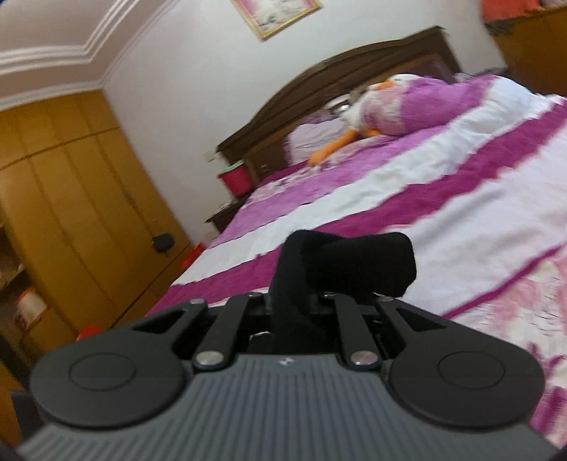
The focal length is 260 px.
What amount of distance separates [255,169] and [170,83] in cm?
124.5

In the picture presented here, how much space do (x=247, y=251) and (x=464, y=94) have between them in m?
0.913

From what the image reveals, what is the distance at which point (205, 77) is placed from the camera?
2036mm

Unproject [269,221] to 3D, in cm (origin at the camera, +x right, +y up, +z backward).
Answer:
(-7.3, -0.8, -105.4)

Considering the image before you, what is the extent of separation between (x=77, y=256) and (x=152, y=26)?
7.497ft

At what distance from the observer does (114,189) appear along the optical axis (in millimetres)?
2118

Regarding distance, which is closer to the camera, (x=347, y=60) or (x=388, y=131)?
(x=388, y=131)

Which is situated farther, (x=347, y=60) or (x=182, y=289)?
(x=347, y=60)

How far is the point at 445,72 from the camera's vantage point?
145.0cm

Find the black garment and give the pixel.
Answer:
(340, 269)

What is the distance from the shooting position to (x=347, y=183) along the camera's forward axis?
0.802 meters

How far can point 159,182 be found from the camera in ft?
8.527

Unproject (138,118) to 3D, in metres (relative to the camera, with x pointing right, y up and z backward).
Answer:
(-1.596, 1.072, -2.346)

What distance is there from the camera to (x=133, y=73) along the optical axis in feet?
7.016

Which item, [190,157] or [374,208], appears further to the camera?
[190,157]

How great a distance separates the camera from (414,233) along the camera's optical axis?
36.0 cm

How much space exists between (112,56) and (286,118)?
211.1cm

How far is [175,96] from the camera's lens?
2.167 metres
